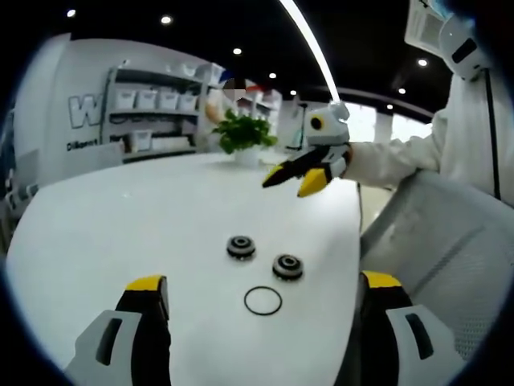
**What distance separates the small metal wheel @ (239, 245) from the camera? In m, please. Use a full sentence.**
Seen from the camera, the small metal wheel @ (239, 245) lies at a depth of 0.237 m.

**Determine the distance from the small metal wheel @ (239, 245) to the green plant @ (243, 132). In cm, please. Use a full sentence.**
The real-world distance between the small metal wheel @ (239, 245) and the green plant @ (243, 132) is approximately 71.0 cm.

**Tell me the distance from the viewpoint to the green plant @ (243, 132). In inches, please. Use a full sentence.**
Measured from the camera, the green plant @ (243, 132) is 32.4 in away.

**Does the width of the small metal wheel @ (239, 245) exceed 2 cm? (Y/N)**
Y

